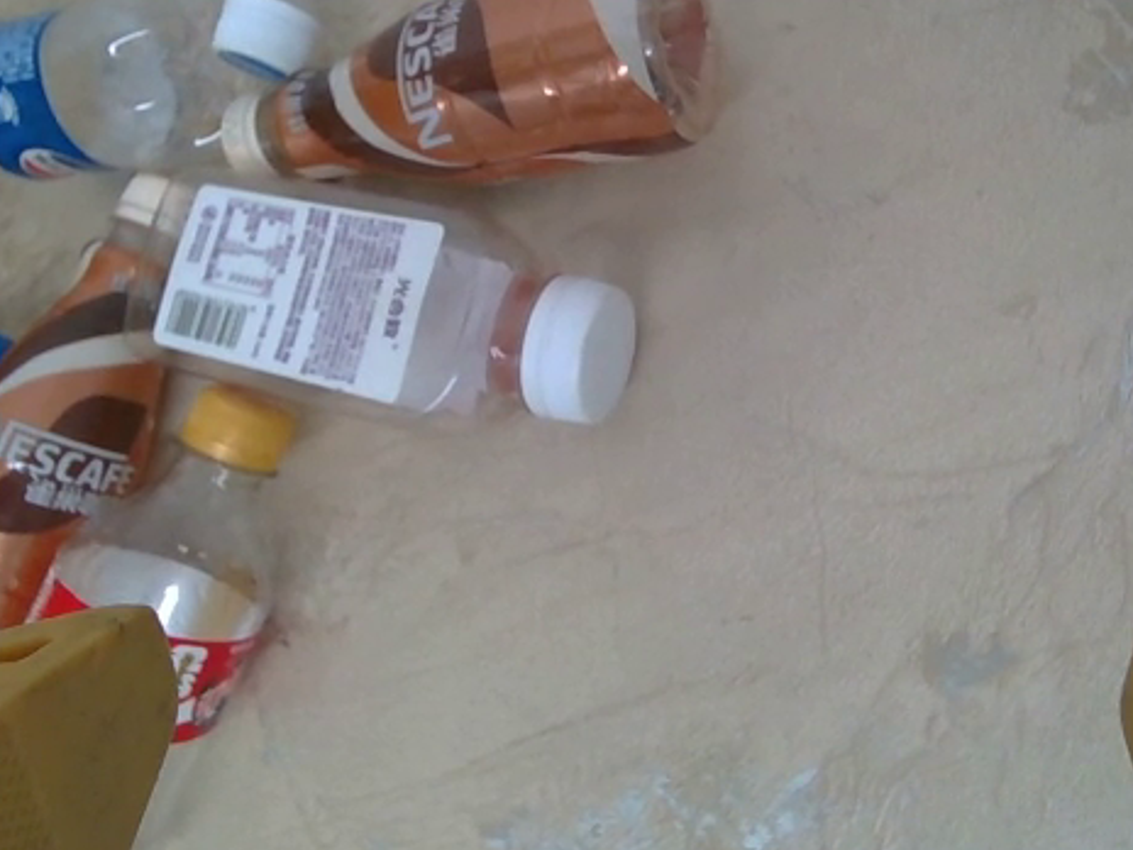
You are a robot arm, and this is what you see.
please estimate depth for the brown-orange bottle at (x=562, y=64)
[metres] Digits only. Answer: 0.247
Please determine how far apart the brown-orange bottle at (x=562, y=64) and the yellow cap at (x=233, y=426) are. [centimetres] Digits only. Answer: 14.3
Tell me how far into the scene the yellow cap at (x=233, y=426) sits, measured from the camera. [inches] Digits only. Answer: 11.0
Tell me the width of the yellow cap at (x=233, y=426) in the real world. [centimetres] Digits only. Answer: 2.1
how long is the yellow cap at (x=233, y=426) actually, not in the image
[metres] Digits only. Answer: 0.029
